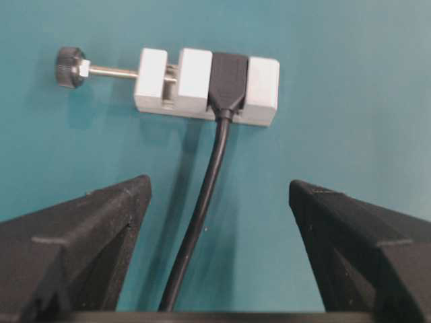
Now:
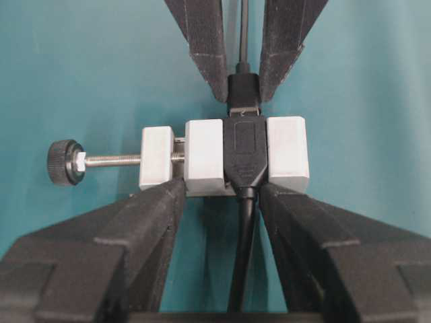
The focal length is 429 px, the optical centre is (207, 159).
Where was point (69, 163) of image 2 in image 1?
[74, 67]
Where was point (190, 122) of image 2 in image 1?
[185, 49]
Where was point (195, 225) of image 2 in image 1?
[175, 139]
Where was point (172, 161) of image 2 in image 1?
[165, 80]
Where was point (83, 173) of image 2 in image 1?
[84, 79]
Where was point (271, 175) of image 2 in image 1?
[247, 103]
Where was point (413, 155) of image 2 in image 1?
[360, 110]
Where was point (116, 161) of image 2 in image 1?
[116, 74]
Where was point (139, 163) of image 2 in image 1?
[136, 77]
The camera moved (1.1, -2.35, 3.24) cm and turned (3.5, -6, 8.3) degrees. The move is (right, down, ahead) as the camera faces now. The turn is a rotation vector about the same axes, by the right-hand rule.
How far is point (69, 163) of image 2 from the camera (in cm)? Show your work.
Match in image 1: (74, 67)
Lens distortion: small
Corrected for the turn = (74, 67) rotated by (-3.5, 6, -8.3) degrees = (113, 112)
Shift in y = 112 - 163 = -51 px
Pixels from centre = 112 - 159 = -47 px
Depth = (focal length × move down - pixels from centre × move ahead) / shift = (429 × (-2.35) - (-47) × 3.24) / (-51) = (-1008.15 - (-152.28)) / (-51) = -855.87 / (-51) = 16.8 cm
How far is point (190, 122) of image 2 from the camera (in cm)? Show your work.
Match in image 1: (185, 49)
Lens distortion: small
Corrected for the turn = (185, 49) rotated by (-3.5, 6, -8.3) degrees = (216, 78)
Shift in y = 78 - 122 = -44 px
Pixels from centre = 78 - 159 = -81 px
Depth = (focal length × move down - pixels from centre × move ahead) / shift = (429 × (-2.35) - (-81) × 3.24) / (-44) = (-1008.15 - (-262.44)) / (-44) = -745.71 / (-44) = 16.9 cm
